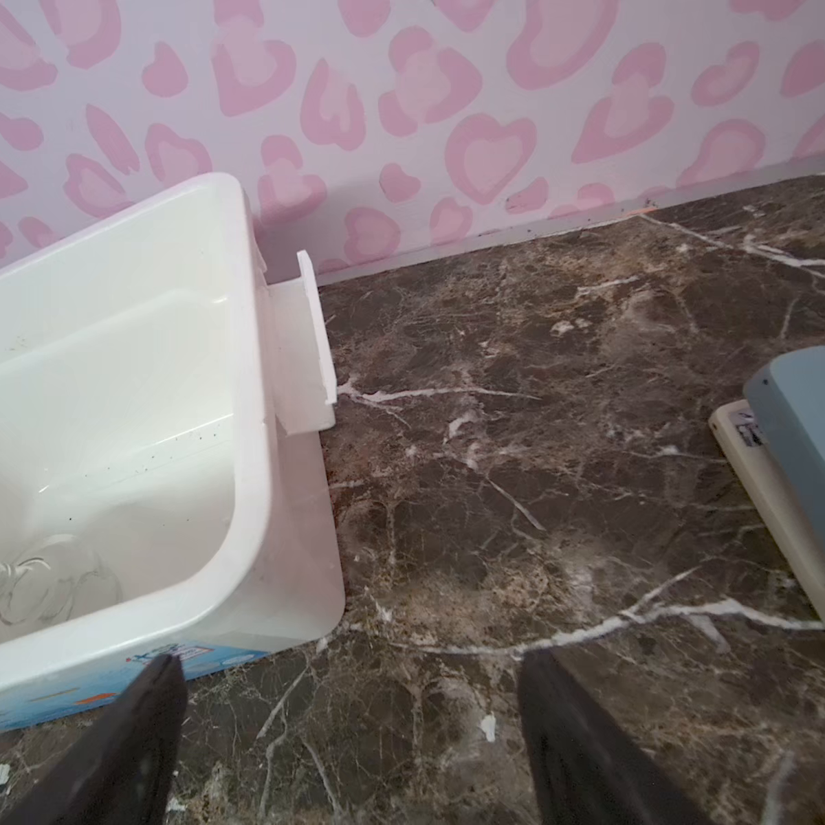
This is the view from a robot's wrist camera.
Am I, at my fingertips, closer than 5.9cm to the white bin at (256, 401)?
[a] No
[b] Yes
a
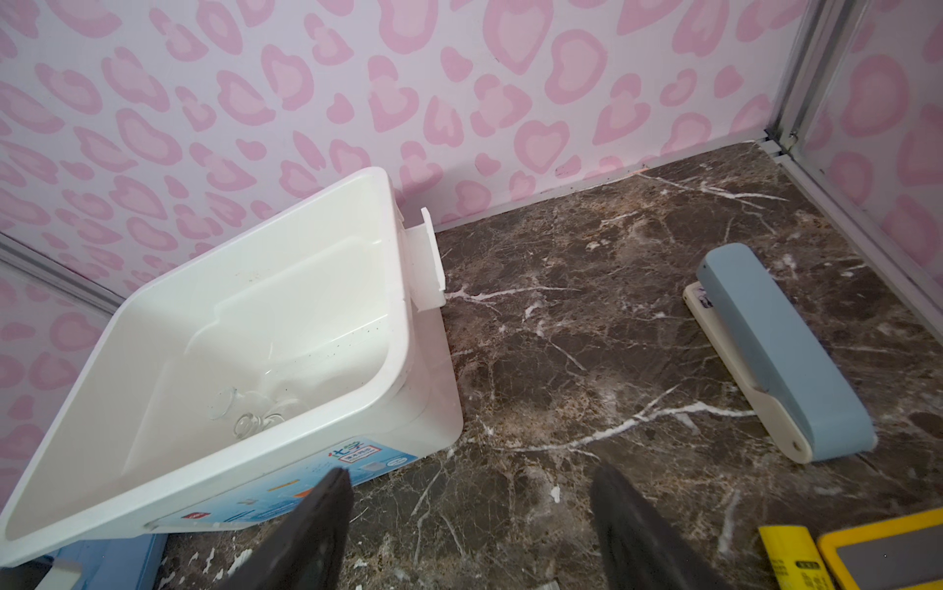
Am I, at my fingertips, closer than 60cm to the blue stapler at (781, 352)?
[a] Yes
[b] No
a
